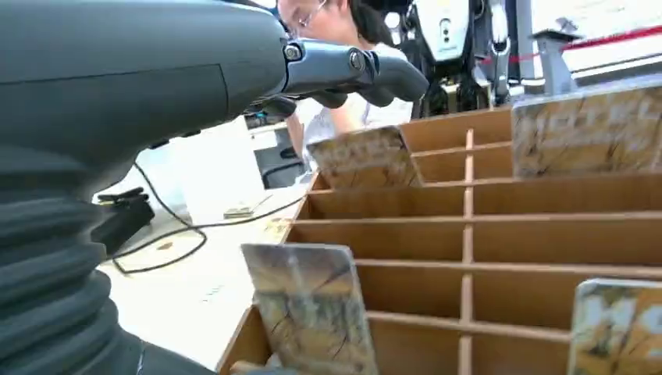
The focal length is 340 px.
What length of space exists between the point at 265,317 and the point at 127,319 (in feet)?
0.80

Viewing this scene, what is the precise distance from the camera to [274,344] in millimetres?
155

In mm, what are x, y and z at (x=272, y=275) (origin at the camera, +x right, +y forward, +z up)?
(-27, 139, -36)

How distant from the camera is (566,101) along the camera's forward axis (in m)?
0.12

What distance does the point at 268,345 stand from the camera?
0.16 meters

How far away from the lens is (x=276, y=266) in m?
0.14

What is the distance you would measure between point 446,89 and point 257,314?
1.74 metres

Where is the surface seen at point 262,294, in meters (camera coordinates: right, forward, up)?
(-0.033, 0.147, -0.047)

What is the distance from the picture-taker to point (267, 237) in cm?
42.7

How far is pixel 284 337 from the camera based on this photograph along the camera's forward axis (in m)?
0.15

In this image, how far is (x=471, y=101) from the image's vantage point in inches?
68.02

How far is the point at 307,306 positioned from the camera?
136 millimetres

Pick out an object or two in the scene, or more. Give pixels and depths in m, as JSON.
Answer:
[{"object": "marbled tan card", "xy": [313, 309], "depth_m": 0.136}]
